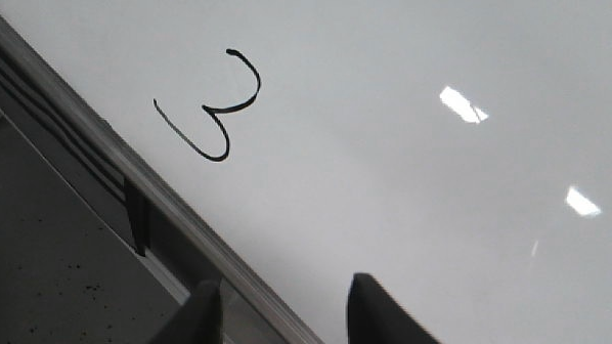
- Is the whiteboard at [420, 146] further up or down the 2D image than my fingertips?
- up
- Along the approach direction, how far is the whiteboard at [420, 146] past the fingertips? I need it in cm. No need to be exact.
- around 18 cm
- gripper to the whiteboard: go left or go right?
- right
